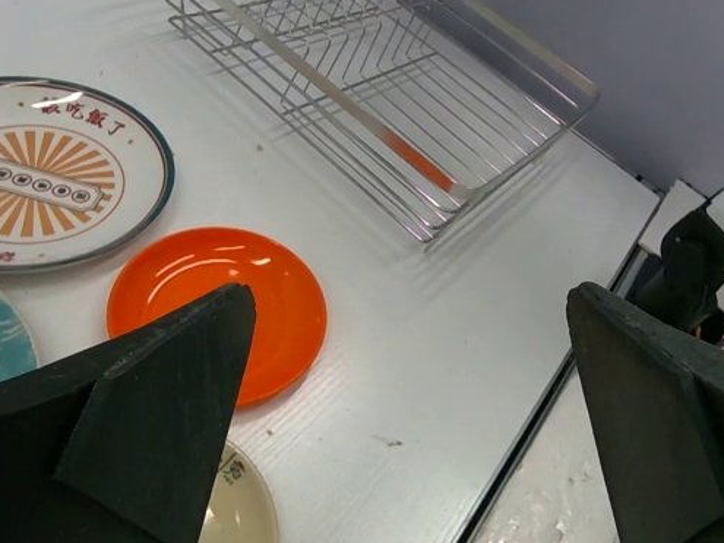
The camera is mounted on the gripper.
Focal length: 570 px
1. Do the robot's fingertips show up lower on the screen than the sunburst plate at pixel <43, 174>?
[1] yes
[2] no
[1] yes
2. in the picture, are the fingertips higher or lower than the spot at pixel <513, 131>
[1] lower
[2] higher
[1] lower
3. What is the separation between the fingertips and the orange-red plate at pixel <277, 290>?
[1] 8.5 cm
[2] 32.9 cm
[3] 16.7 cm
[2] 32.9 cm
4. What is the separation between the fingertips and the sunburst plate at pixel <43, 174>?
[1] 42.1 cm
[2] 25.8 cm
[1] 42.1 cm
